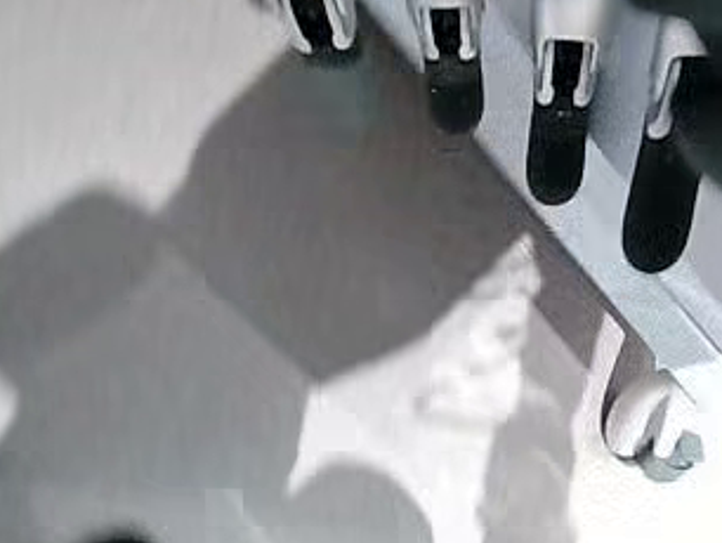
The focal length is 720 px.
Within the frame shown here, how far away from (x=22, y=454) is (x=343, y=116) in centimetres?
41.2

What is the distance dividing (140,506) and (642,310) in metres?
0.458

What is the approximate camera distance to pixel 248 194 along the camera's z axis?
0.723 meters

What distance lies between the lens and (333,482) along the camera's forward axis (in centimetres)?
69.7

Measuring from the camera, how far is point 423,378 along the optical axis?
743 mm

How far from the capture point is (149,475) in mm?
652

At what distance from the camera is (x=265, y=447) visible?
68.6 cm

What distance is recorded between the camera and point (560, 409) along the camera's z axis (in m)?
0.787

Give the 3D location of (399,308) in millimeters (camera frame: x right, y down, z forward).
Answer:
(41, 38, 750)

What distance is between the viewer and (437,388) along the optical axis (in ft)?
2.450

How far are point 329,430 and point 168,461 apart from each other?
140 mm

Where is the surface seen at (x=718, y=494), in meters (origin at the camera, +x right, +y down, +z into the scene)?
(0.446, 0.280, 0.835)

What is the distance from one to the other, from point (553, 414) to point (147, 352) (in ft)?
1.374

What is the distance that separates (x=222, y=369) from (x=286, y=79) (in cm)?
28.9

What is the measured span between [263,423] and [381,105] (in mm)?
344

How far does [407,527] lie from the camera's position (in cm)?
71.0

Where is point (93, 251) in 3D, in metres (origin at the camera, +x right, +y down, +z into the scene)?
(-0.219, -0.014, 0.673)

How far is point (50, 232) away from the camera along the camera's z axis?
666 mm
